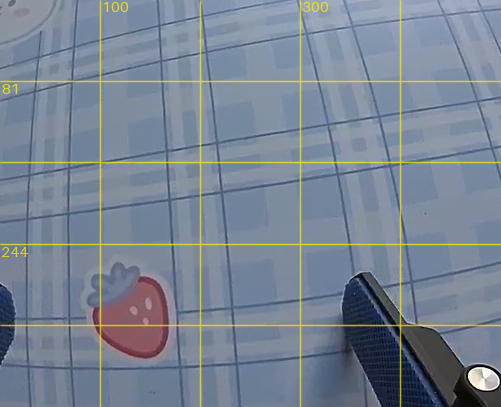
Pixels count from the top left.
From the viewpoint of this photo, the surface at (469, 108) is 13.5 centimetres away.
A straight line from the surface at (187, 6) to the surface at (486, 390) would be 15.2 centimetres long.
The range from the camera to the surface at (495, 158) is 13.0 centimetres.
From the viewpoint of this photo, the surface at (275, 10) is 15.3 centimetres away.
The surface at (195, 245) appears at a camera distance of 13.6 centimetres.
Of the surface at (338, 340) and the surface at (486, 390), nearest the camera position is the surface at (486, 390).
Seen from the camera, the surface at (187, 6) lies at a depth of 15.9 centimetres.
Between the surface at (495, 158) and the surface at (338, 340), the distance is 7.3 centimetres.
